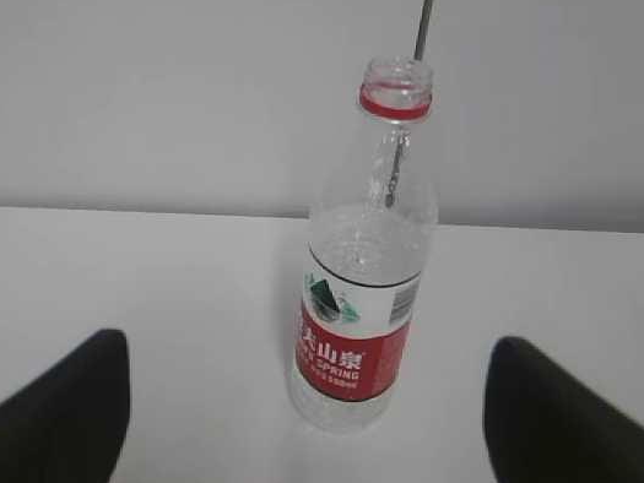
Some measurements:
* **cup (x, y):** No cup visible.
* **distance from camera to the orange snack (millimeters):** No orange snack in this image.
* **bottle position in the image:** (367, 260)
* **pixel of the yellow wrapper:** Not found.
